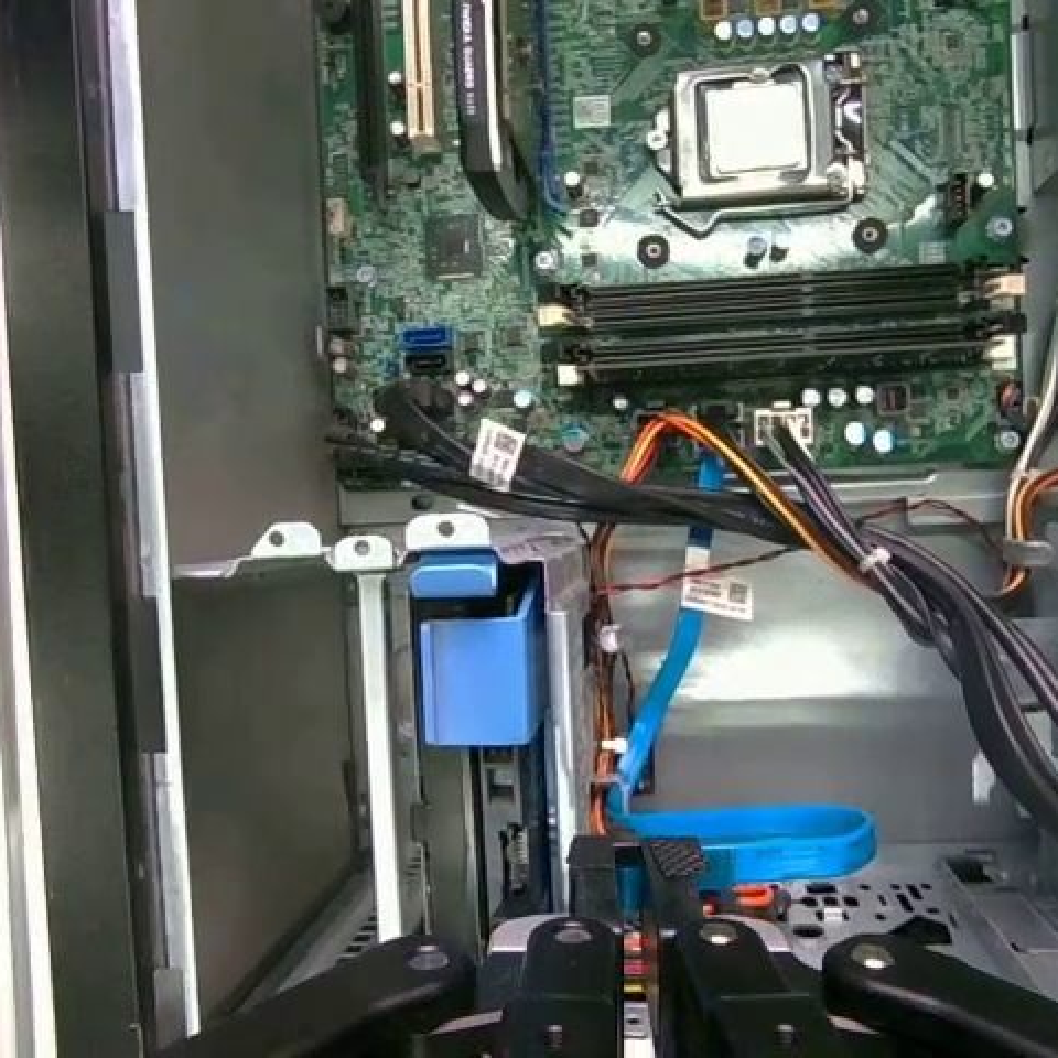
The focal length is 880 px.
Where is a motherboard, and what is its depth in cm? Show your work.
Position in the image: (611, 210)
Edge pixels: (327, 235), (1019, 235)
Apparent span = 1019 - 327 = 692 px
True span ≈ 24.7 cm
Distance = focal length · true span / apparent span = 880 · 24.7 / 692 = 31.4 cm
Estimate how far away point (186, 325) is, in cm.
22.2
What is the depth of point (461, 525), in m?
0.178
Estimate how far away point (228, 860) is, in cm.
23.1
